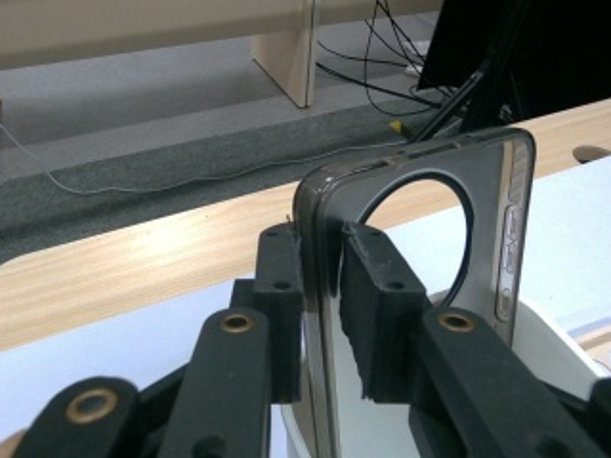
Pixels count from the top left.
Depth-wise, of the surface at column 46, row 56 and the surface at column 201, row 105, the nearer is the surface at column 46, row 56.
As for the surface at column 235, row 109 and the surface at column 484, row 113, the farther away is the surface at column 235, row 109.
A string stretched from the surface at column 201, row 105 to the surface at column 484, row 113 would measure 1.12 m.
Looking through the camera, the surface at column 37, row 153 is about 1.47 m away.
